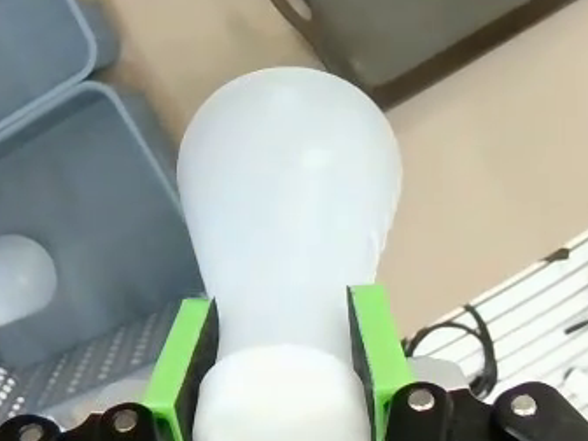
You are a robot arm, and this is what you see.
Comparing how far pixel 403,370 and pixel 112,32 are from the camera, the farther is pixel 112,32.
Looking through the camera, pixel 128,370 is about 19.9 inches away.
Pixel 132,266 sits 23.5 inches from the camera.
